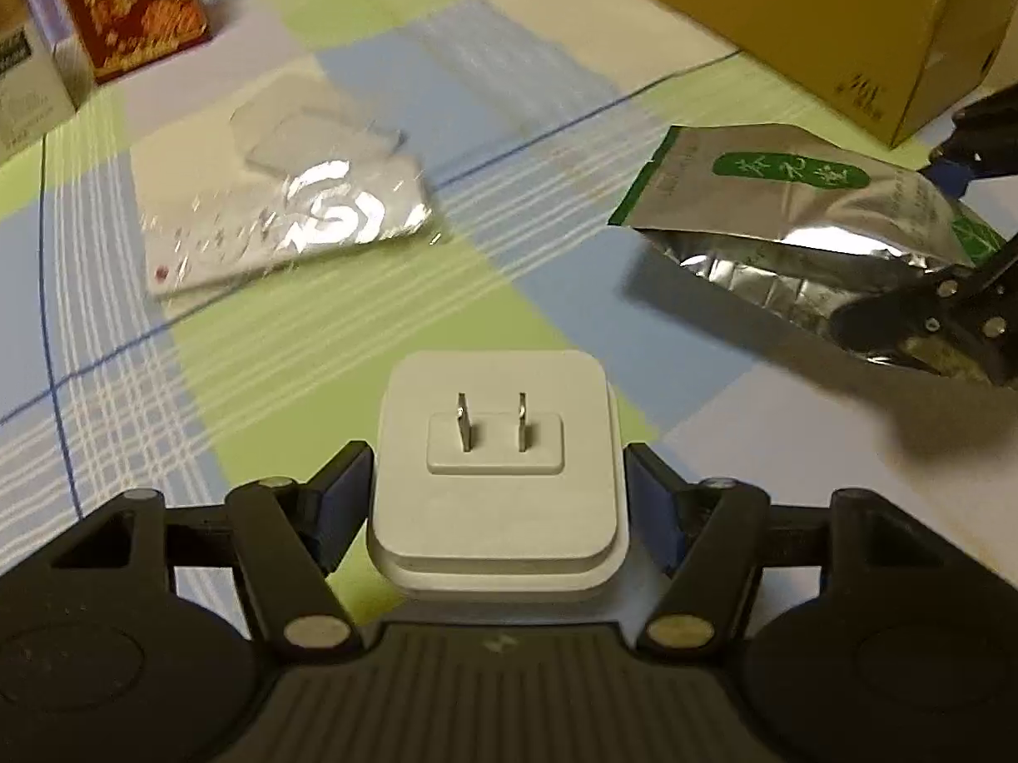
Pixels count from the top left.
- Splitting the picture with one vertical line so the silver pouch and the wrapped flat packet seen at x=288, y=223 land on different sides, which side gets the silver pouch: right or left? Answer in JSON.
- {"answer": "right"}
- Reading the photo left to right like a line of English text, do you come to the silver pouch before or after the photo's centre? Answer in JSON.
- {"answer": "after"}
- Which has less clearance from the photo's top edge, the white plug adapter or the silver pouch? Answer in JSON.
- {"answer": "the silver pouch"}
- Suppose someone insists the wrapped flat packet seen at x=288, y=223 is not farther from the camera than the white plug adapter. Are they wrong or right? Answer in JSON.
- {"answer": "wrong"}
- Asked to hand over the left-hand one of the two as seen in the picture, which would you give, the wrapped flat packet seen at x=288, y=223 or the white plug adapter? Answer in JSON.
- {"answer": "the wrapped flat packet"}
- After rotating the image 180 degrees, would the white plug adapter be shown higher than the wrapped flat packet seen at x=288, y=223? Answer in JSON.
- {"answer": "yes"}
